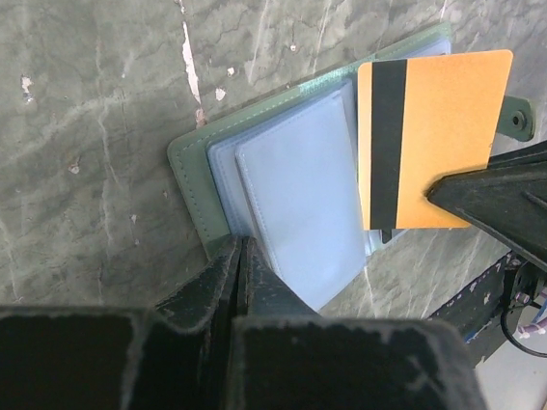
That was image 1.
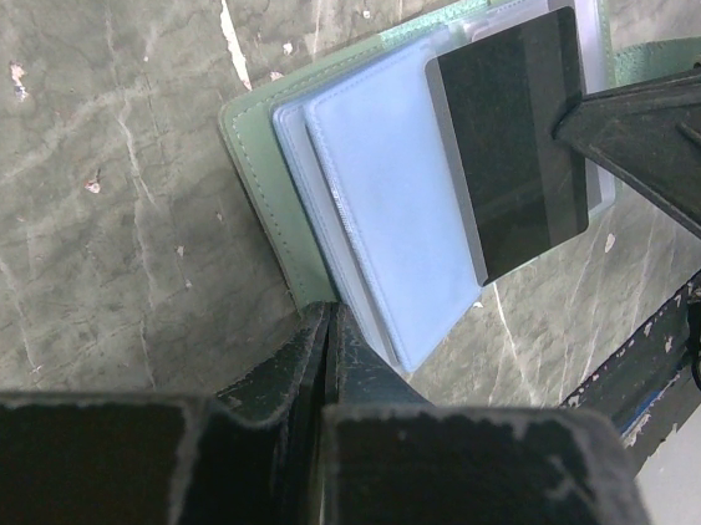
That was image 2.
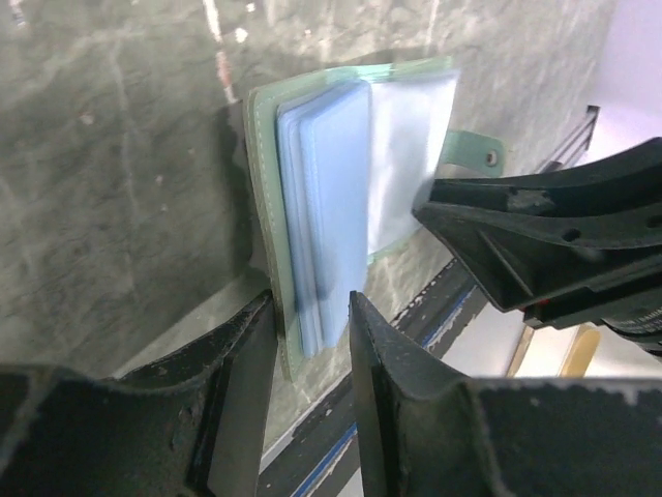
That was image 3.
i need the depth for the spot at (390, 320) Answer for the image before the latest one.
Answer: ~15.3 cm
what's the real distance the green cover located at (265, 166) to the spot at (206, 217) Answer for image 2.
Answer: ~2.1 cm
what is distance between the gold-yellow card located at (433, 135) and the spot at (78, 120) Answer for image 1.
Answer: ~13.3 cm
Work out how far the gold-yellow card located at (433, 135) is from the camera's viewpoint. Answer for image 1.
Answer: ~15.8 cm
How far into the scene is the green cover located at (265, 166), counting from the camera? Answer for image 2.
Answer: ~12.9 cm
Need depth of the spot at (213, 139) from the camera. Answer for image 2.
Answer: ~12.4 cm
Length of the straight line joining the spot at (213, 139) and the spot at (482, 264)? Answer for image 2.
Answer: ~10.3 cm
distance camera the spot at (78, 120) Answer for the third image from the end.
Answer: ~10.8 cm
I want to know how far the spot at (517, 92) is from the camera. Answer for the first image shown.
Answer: ~26.4 cm
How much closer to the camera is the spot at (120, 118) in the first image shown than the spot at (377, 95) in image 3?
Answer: 6.3 cm
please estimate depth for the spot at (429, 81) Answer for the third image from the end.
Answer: ~14.5 cm
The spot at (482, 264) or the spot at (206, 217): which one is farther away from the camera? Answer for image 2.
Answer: the spot at (482, 264)
